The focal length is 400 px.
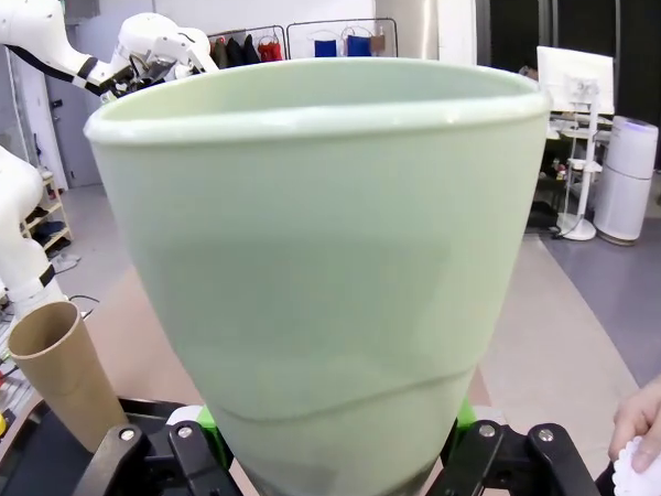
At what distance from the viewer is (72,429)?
0.32 meters

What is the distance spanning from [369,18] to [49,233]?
3.15 meters

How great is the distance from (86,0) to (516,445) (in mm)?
4665

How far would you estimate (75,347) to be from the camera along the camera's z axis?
29.6 centimetres

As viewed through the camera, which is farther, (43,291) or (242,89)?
(43,291)

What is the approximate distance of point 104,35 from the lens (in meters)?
3.11

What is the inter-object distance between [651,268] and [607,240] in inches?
16.12

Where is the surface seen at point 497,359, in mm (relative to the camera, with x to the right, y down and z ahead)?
(708, 466, 1551)

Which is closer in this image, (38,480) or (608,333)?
(38,480)

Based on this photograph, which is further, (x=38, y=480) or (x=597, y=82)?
(x=597, y=82)

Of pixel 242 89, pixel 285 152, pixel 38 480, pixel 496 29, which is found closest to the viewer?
pixel 285 152

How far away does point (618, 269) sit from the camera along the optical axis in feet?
6.50

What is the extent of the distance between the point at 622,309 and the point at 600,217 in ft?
3.34

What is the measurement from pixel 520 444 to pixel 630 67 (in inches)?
180.10

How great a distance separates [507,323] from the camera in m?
1.73

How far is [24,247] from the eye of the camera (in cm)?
55.1

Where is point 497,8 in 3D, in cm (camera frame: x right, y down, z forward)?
(155.3, -221.3, 302.4)

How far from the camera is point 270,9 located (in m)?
3.14

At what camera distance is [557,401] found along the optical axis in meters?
1.30

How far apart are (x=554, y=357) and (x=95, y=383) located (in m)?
1.71

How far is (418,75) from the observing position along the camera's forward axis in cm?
10.1

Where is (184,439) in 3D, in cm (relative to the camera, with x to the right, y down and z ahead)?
(-3.7, 4.9, 9.0)

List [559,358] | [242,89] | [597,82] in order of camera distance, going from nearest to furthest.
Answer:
[242,89]
[559,358]
[597,82]
